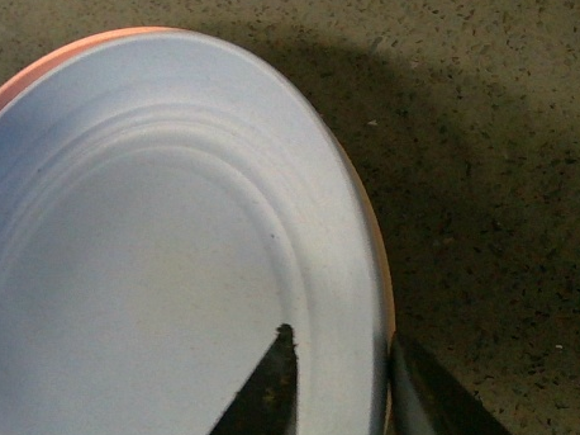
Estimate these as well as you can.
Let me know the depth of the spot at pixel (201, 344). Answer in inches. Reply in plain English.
The spot at pixel (201, 344) appears at a camera distance of 6.0 inches.
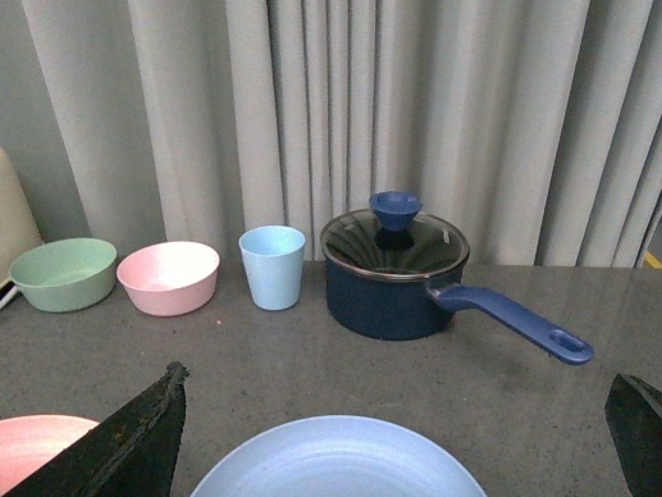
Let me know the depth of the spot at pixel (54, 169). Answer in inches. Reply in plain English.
The spot at pixel (54, 169) appears at a camera distance of 27.6 inches.
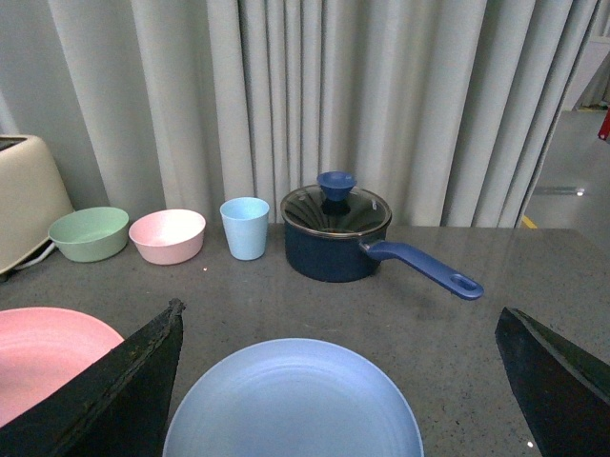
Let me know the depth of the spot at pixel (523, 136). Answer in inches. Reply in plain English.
The spot at pixel (523, 136) appears at a camera distance of 25.1 inches.
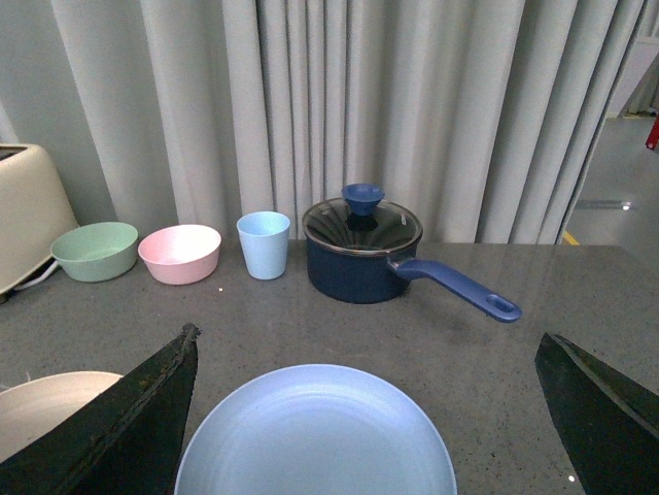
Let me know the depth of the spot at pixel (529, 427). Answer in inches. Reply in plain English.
The spot at pixel (529, 427) appears at a camera distance of 16.0 inches.
